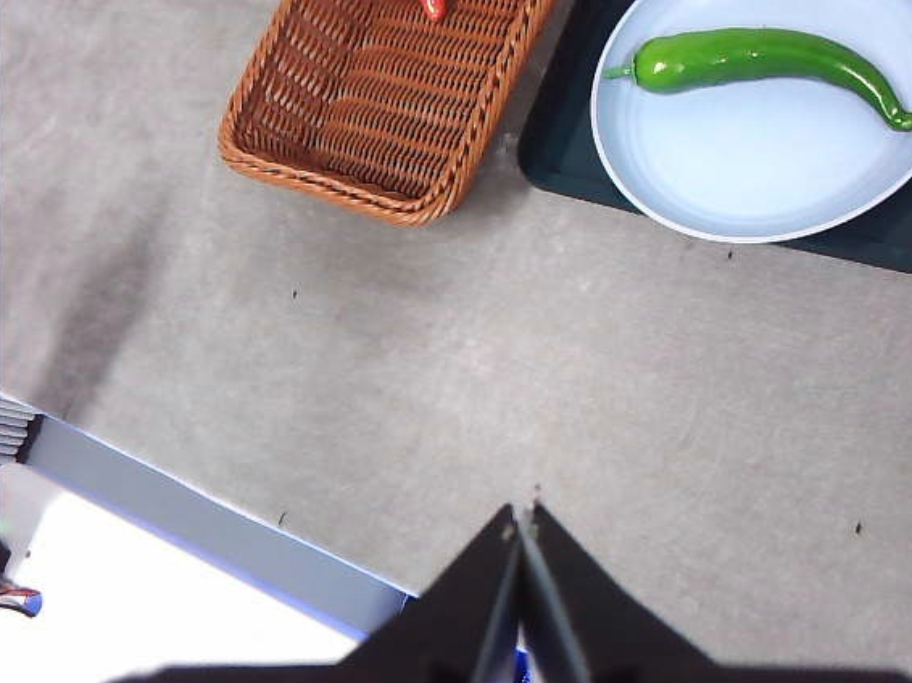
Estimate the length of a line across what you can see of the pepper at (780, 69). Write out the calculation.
Real size ≈ 14.0 cm
Edges: (639, 48), (891, 87)
Size in pixels = √((891 - 639)² + (87 - 48)²) = 255 px
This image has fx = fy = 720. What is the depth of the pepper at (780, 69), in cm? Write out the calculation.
Depth = focal length · real size / size in pixels = 720 · 14.0 / 255 = 39.5 cm
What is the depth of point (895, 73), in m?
0.402
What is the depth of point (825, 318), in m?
0.397
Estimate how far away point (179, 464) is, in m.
0.515
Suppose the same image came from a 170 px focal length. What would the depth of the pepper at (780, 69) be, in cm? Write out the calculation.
Depth = focal length · real size / size in pixels = 170 · 14.0 / 255 = 9.3 cm
